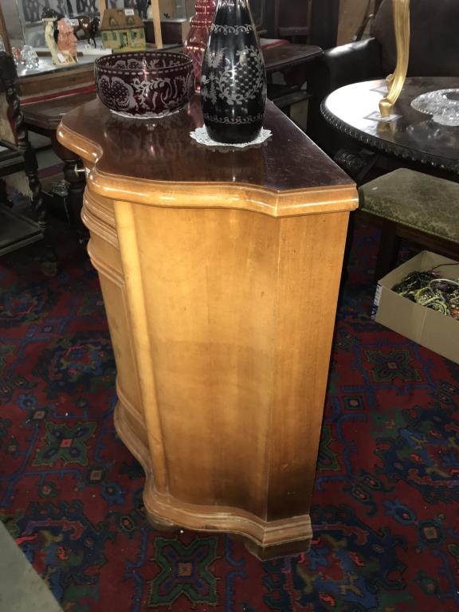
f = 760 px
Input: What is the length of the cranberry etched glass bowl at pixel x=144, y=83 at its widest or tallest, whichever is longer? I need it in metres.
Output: Approx. 0.184 metres.
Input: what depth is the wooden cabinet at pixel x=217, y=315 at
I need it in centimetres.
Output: Approx. 133.4 centimetres.
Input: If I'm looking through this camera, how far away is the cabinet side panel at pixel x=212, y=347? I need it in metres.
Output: Approx. 1.377 metres.
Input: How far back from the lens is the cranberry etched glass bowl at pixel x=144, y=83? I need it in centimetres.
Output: Approx. 138.3 centimetres.
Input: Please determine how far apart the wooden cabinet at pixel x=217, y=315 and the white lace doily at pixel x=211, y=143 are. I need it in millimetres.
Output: Approx. 305 millimetres.
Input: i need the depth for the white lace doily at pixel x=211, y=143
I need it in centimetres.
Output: Approx. 133.7 centimetres.
